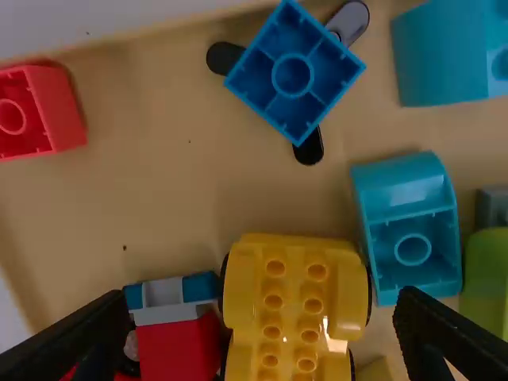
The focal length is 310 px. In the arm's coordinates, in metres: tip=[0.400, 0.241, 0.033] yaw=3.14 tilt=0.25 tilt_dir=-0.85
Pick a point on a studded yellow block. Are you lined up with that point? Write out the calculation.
Studded yellow block: at (297, 302)
Where the gripper would land: (273, 262)
Error right in the image ≈ 0.009 m
Error up in the image ≈ -0.015 m
Image right, in the arm's axes = (cos(yaw), sin(yaw)) = (cos(3.14), sin(3.14)) = (-1.000, 0.002)
Image up, in the arm's axes = (-sin(yaw), cos(yaw)) = (-0.002, -1.000)
Move = error right × image right + error up × image up = 0.009 × (-1.000, 0.002) + (-0.015) × (-0.002, -1.000) = (-0.009, 0.015) m
Goal = tip + move = (0.400, 0.241) + (-0.009, 0.015) = (0.391, 0.256) m
Length of the move = √((-0.009)² + 0.015²) = 0.017 m
Lined up (within 0.02 m)? 0.017 < 0.02, so yes
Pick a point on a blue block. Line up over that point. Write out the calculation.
Blue block: at (295, 71)
Where the gripper would land: (273, 262)
Error right in the image ≈ 0.007 m
Error up in the image ≈ 0.070 m
Image right, in the arm's axes = (cos(yaw), sin(yaw)) = (cos(3.14), sin(3.14)) = (-1.000, 0.002)
Image up, in the arm's axes = (-sin(yaw), cos(yaw)) = (-0.002, -1.000)
Move = error right × image right + error up × image up = 0.007 × (-1.000, 0.002) + 0.070 × (-0.002, -1.000) = (-0.007, -0.070) m
Goal = tip + move = (0.400, 0.241) + (-0.007, -0.070) = (0.393, 0.171) m
Length of the move = √((-0.007)² + (-0.070)²) = 0.070 m
Lined up before moving (within 0.02 m)? 0.070 ≥ 0.02, so no
